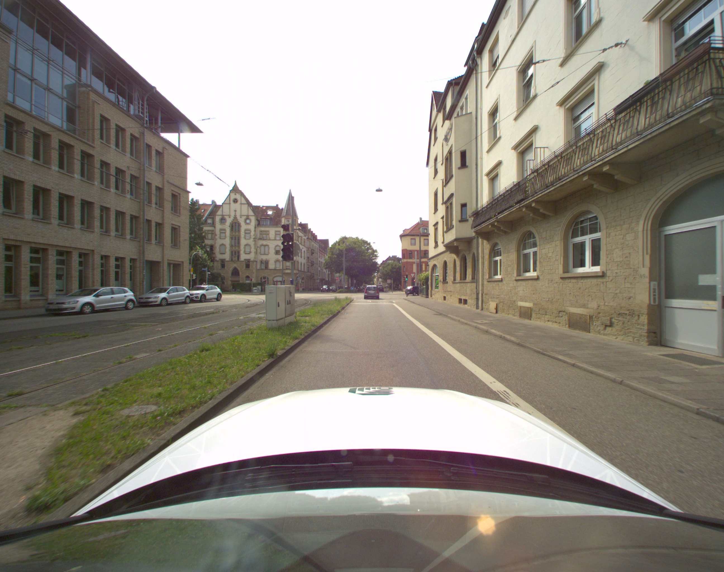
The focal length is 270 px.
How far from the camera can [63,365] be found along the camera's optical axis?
5.11 metres

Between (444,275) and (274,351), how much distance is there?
21.6 meters

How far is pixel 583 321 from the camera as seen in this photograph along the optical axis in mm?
8379

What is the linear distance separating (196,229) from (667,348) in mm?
70690

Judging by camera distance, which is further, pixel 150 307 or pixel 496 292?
pixel 150 307

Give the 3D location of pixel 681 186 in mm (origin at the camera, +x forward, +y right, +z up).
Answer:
(5778, 6699, 2054)

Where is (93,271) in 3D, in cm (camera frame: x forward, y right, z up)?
(1891, -1908, 88)

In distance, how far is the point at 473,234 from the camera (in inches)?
678

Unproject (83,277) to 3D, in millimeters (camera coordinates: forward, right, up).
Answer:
(18715, -19576, 463)

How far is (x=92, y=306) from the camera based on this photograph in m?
14.5

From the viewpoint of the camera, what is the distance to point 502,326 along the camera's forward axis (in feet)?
32.9

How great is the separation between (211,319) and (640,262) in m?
14.6

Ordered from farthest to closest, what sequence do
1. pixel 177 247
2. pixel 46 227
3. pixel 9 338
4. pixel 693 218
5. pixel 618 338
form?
pixel 177 247
pixel 46 227
pixel 9 338
pixel 618 338
pixel 693 218

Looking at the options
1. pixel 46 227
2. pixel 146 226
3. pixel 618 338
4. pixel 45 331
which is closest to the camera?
pixel 618 338

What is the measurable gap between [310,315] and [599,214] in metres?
11.4

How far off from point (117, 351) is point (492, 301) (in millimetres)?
15108

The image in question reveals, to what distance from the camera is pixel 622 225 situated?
7098 millimetres

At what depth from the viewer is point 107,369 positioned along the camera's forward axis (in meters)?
4.87

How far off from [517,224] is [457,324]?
17.5 feet

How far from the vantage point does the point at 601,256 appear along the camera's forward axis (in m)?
7.75

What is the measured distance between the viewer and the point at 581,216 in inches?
343

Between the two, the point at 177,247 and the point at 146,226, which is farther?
the point at 177,247

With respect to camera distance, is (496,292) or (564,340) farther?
(496,292)
